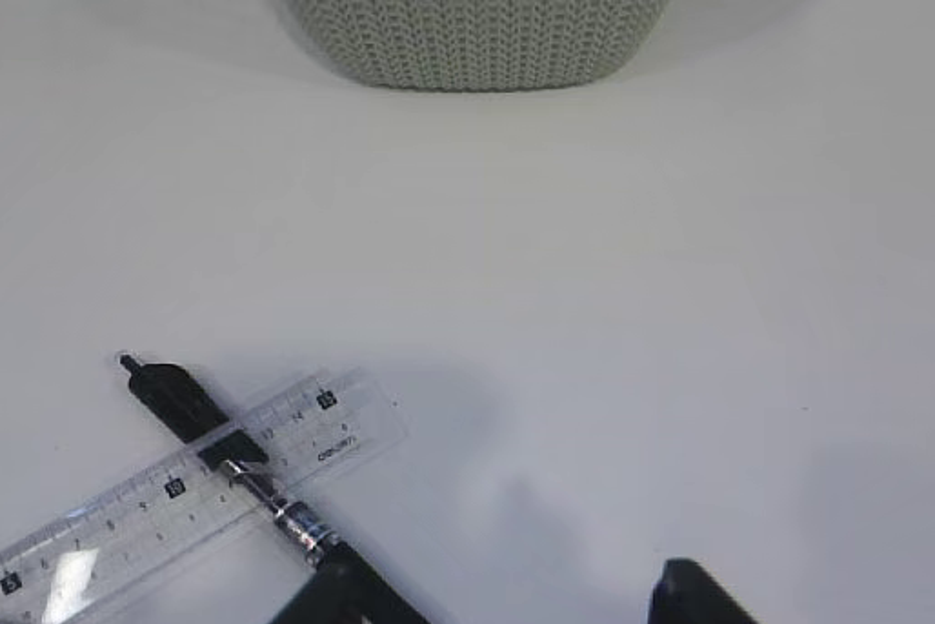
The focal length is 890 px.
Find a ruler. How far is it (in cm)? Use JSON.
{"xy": [326, 422], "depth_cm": 26.9}
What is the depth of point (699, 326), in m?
0.293
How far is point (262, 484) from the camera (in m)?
0.263
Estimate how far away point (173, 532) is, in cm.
25.8
